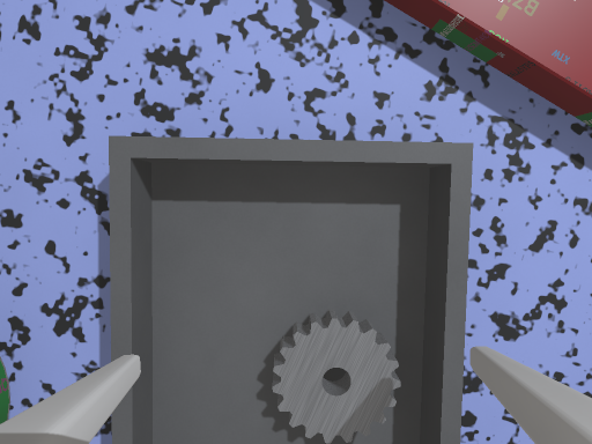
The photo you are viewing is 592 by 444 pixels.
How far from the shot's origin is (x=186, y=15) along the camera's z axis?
0.589 feet

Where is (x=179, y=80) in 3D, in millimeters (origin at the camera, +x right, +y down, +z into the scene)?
(-48, -59, 181)

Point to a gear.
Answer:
(343, 394)

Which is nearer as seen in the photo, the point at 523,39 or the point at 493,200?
the point at 523,39

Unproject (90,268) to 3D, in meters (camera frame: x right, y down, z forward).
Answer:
(-0.087, 0.020, 0.186)

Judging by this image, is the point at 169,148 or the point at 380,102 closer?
the point at 169,148

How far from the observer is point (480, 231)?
188 millimetres

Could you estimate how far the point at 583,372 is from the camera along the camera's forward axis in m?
0.193

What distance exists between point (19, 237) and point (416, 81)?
0.590 ft

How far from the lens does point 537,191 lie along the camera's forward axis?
0.613 feet

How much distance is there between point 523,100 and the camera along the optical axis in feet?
0.605

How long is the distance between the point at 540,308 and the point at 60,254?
8.18 inches

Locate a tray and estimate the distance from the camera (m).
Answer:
(278, 266), 0.184 m

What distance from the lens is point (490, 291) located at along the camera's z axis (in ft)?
0.622

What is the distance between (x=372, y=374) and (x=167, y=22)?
0.165 metres

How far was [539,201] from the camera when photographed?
187 mm

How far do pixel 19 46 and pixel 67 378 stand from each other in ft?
0.461

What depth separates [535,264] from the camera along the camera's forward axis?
189mm
